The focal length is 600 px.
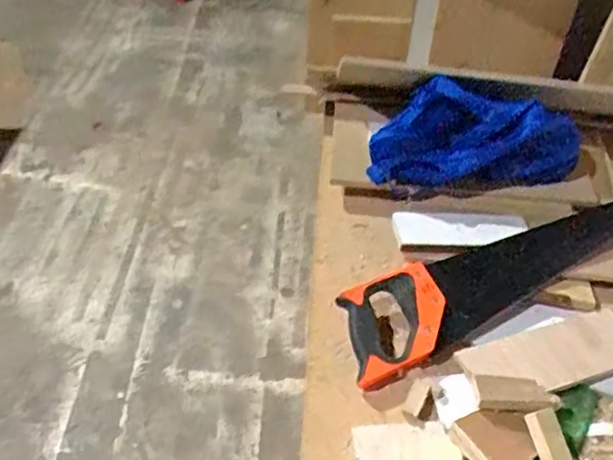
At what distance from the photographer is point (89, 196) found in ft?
6.541

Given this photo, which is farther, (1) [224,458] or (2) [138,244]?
(2) [138,244]

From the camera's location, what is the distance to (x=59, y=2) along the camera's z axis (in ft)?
7.897

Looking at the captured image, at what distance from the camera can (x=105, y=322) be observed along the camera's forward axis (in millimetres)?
1699

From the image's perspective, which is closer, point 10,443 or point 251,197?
point 10,443

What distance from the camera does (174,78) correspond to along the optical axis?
6.954 ft

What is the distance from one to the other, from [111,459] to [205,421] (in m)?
0.236

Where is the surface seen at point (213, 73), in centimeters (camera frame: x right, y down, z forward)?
(-35.0, -59.1, 228.3)

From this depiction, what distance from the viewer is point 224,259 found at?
1842mm

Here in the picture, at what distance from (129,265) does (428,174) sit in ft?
3.933

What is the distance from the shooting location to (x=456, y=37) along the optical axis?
5.577ft

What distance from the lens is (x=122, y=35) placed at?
223.7 centimetres

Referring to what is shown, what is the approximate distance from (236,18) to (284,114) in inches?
19.74

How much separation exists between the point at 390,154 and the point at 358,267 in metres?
0.164

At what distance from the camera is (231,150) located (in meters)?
2.063

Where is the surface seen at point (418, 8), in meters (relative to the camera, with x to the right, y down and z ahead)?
(0.310, -0.614, 1.675)

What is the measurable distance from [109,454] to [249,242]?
2.385ft

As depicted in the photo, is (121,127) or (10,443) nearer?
(10,443)

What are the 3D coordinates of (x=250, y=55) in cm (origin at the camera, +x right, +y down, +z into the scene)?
(-21.7, -67.4, 233.1)

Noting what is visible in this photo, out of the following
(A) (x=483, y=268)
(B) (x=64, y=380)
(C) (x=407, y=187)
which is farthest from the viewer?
(B) (x=64, y=380)

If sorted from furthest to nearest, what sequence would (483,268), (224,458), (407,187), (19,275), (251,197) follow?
(251,197) → (19,275) → (224,458) → (407,187) → (483,268)

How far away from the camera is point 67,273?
180.1 centimetres

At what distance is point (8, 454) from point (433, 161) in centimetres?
126.7
